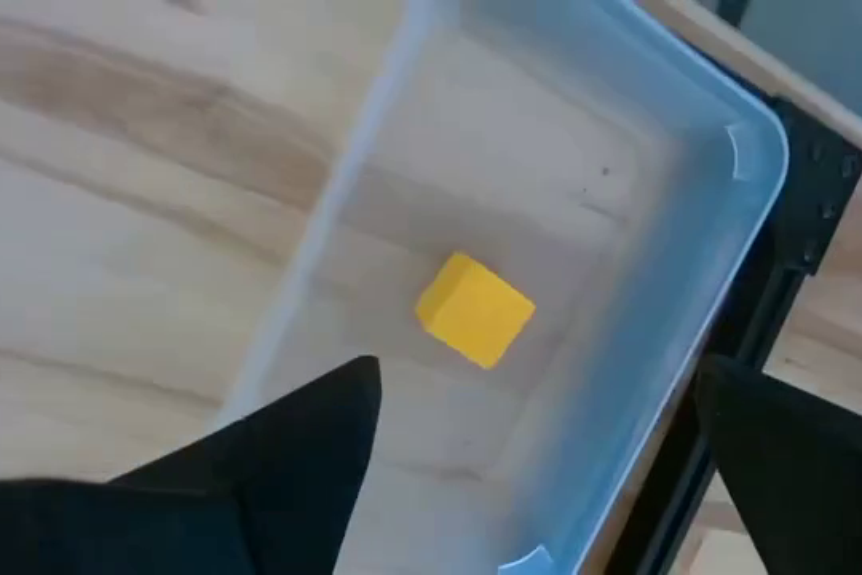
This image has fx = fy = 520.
1. how far left or right do the fingers have to go to be in line with the yellow cube
(Unit: centimeters)
1.7 centimeters left
2. Tell me how far into the scene the yellow cube sits, measured from the camera. (Unit: centimeters)
18.3 centimeters
